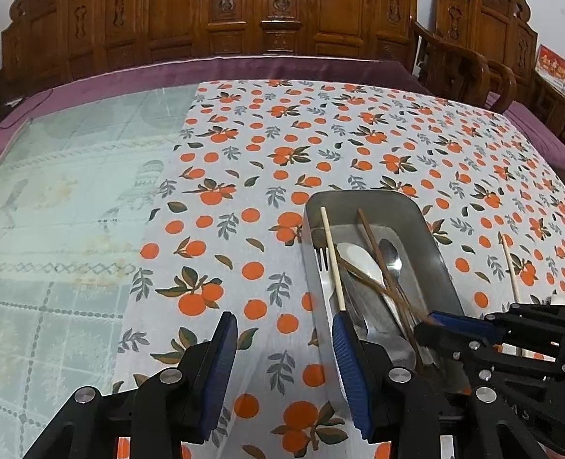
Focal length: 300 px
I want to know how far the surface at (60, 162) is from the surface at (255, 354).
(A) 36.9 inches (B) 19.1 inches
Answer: B
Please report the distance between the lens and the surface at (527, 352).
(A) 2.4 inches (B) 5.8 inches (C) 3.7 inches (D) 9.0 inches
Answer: D
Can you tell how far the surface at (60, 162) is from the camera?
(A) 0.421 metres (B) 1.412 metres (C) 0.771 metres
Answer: A
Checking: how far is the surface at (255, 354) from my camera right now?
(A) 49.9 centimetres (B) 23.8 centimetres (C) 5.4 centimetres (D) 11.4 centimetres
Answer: B
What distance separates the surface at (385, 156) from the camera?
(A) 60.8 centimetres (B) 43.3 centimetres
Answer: B
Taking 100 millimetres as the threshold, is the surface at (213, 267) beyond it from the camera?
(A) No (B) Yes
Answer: B
